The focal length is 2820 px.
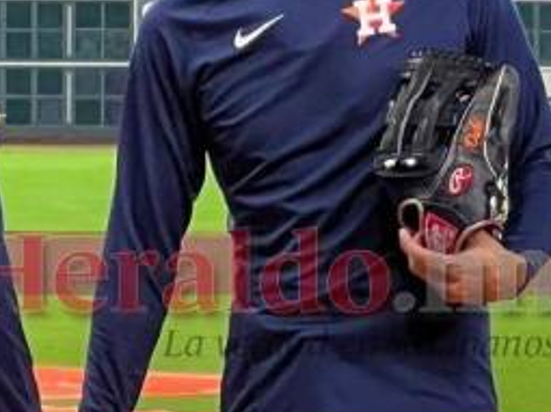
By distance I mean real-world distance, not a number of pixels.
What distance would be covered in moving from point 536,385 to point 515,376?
456mm

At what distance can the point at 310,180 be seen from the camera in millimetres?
4348

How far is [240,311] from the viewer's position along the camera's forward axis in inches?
175

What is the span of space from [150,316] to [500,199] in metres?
0.61

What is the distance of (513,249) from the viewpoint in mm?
4389

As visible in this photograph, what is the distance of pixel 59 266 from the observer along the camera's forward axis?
19.3m

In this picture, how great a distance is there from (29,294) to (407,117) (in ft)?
47.2

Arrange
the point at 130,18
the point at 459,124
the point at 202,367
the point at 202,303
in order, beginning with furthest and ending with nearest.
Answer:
the point at 130,18 > the point at 202,303 > the point at 202,367 > the point at 459,124

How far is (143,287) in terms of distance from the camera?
4516 mm

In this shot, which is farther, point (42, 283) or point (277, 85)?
point (42, 283)

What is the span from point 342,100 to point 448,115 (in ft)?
0.81

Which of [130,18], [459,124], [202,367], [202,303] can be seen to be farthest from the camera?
[130,18]

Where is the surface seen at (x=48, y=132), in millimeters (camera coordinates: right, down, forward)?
(-2809, -908, 34840)

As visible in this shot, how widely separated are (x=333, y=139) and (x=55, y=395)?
8.67 m

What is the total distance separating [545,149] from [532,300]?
13.6m

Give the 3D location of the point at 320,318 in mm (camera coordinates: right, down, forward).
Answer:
(69, 172, 4334)

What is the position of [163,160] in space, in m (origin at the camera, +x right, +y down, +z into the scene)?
(-0.18, -0.07, 4.52)

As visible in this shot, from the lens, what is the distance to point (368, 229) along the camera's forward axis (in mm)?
4331

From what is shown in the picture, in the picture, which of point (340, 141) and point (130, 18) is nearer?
point (340, 141)

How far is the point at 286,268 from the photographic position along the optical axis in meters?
4.35

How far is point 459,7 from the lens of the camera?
174 inches

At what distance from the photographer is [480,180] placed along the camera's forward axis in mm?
4257

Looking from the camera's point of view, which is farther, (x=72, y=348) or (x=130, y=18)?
(x=130, y=18)
